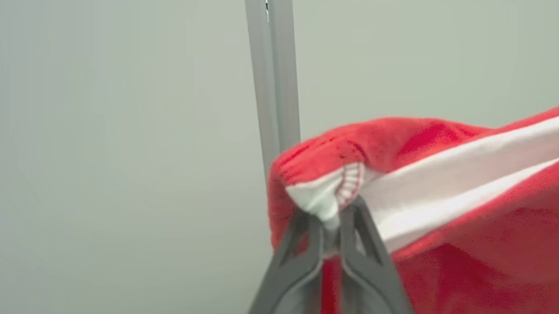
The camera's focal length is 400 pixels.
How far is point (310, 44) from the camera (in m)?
0.512
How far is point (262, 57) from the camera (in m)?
0.491
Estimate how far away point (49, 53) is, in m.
0.403
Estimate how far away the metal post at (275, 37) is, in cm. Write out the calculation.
Actual span ~ 5.5 cm
Endpoints: (249, 39), (294, 36)
Apparent span = sqrt((294 - 249)**2 + (39 - 36)**2) = 45 px
Distance from the camera = focal length * actual span / apparent span = 400 * 5.5 / 45 = 48.9 cm
